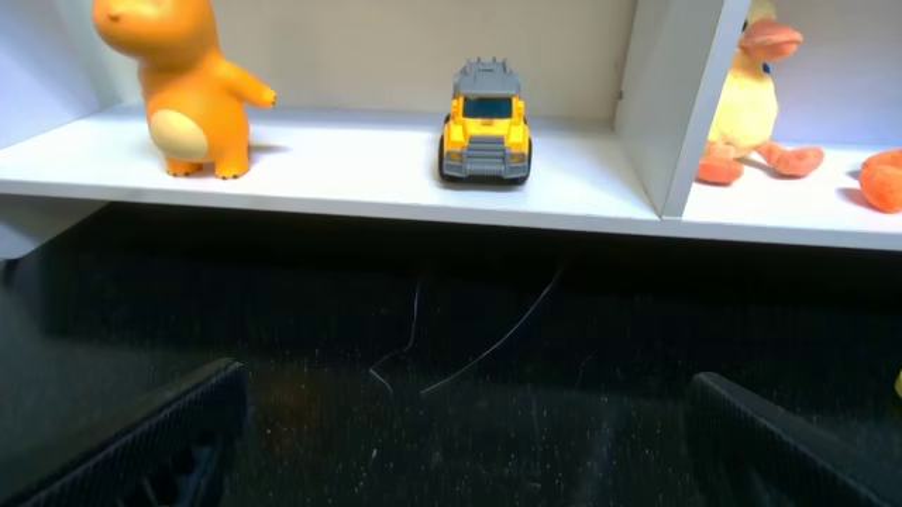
> As the camera sees it, on which side, left or right, is the yellow truck free to be touched without a sideways swipe also catching the plush duck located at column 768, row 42? Format: JSON
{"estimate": "left"}
> To centre the plush duck in the photo, should the camera be panned left or right? Format: JSON
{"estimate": "right"}
